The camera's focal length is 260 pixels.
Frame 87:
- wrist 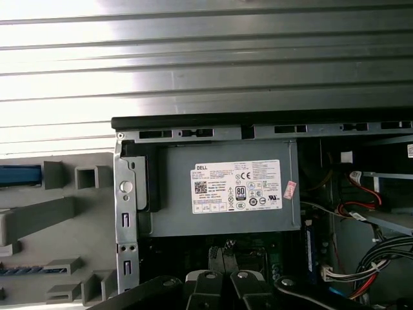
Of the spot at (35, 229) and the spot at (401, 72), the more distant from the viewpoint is the spot at (401, 72).
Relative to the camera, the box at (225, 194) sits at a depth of 21.8 centimeters.
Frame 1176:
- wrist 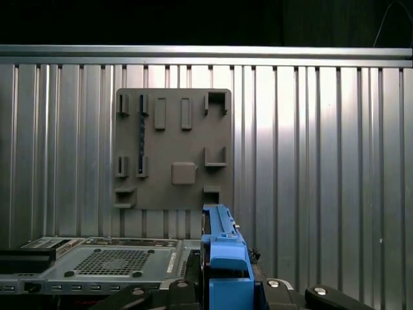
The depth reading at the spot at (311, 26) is 123.9 centimeters.
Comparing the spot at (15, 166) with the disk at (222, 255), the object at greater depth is the spot at (15, 166).
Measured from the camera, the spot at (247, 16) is 124.0 centimeters away.
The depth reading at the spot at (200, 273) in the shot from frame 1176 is 12.9 centimeters.
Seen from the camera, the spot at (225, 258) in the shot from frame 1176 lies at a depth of 12.1 centimeters.
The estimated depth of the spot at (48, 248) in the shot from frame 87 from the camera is 36.0 centimeters.
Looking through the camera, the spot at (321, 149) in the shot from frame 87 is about 22.7 centimeters away.
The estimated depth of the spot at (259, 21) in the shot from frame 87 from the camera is 38.1 centimeters.
